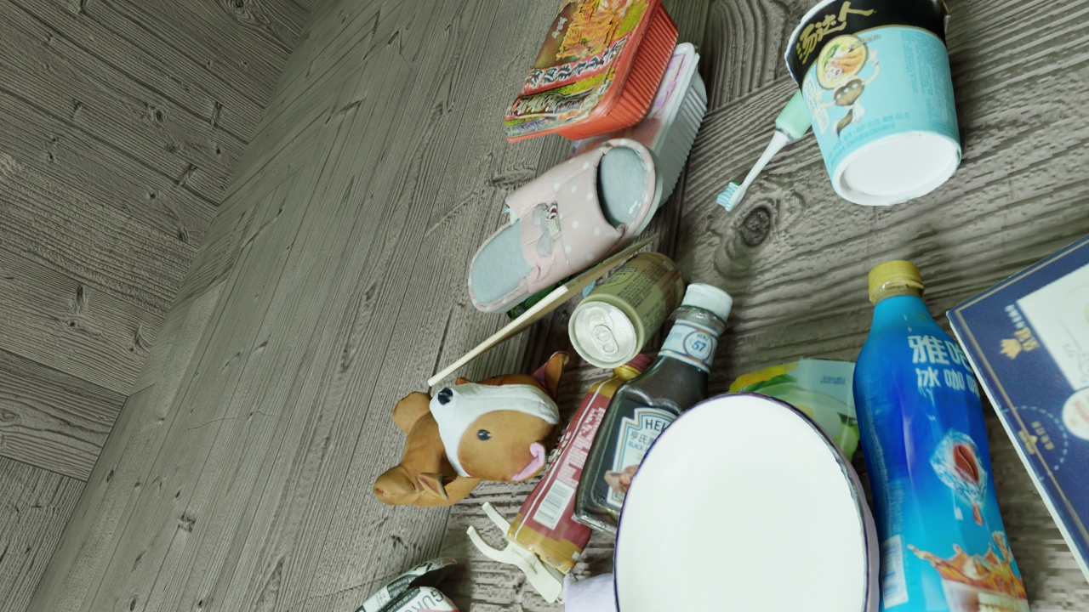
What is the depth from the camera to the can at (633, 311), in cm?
62.2
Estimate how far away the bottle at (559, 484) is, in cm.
60.7
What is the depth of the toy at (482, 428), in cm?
71.2
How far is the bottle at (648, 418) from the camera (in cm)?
56.7
